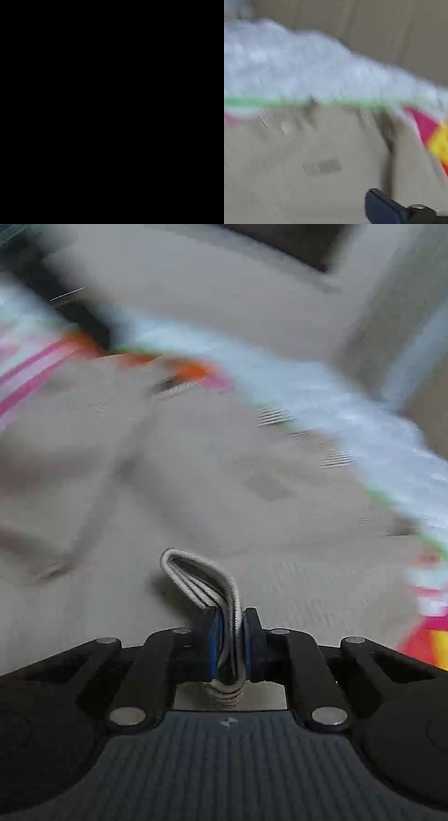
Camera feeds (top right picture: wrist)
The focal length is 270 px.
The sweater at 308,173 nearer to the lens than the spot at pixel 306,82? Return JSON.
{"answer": true}

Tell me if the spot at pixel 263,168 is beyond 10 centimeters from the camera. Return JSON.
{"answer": true}

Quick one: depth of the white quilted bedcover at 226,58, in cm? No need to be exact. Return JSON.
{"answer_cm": 53}

